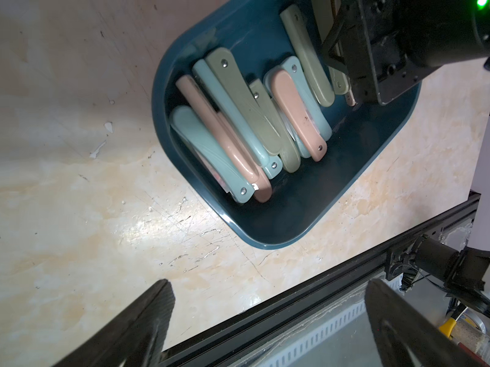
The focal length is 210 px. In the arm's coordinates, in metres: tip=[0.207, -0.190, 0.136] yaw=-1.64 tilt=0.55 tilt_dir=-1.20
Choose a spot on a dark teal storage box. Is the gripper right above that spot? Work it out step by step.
Dark teal storage box: at (295, 200)
Where the gripper would land: (204, 205)
Error right in the image ≈ 0.083 m
Error up in the image ≈ 0.001 m
Image right, in the arm's axes = (cos(yaw), sin(yaw)) = (cos(-1.64), sin(-1.64)) = (-0.069, -0.998)
Image up, in the arm's axes = (-sin(yaw), cos(yaw)) = (0.998, -0.069)
Move = error right × image right + error up × image up = 0.083 × (-0.069, -0.998) + 0.001 × (0.998, -0.069) = (-0.005, -0.083) m
Target = tip + move = (0.207, -0.190) + (-0.005, -0.083) = (0.202, -0.273) m
Length of the move = √((-0.005)² + (-0.083)²) = 0.083 m
Lined up (within 0.02 m)? 0.083 ≥ 0.02, so no
